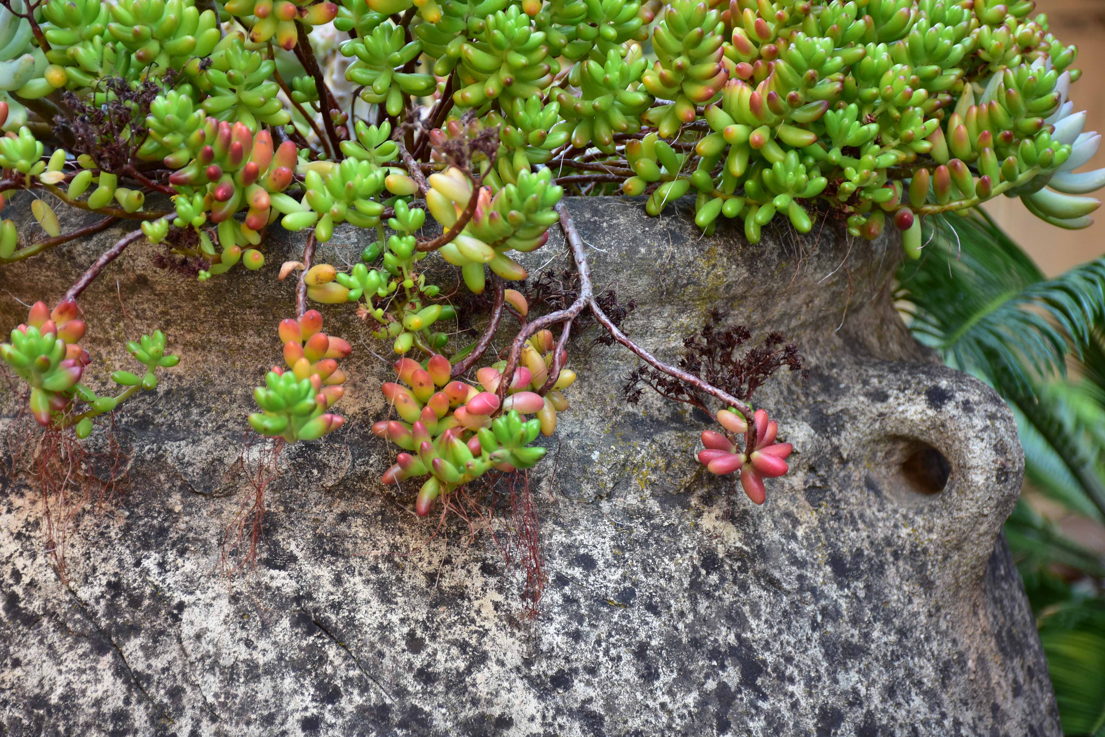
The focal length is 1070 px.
How far from the camera would you say the cluster of succulent leaves near (470, 419) is (cm)?
42
The succulent rosette near (748, 455) — how wide is it in reality (cm)?
4
How long is the reddish aerial root near (250, 506), measured along its longest visible side (cm)?
6
how long is the cluster of succulent leaves near (470, 419)
(Unit: cm)
9
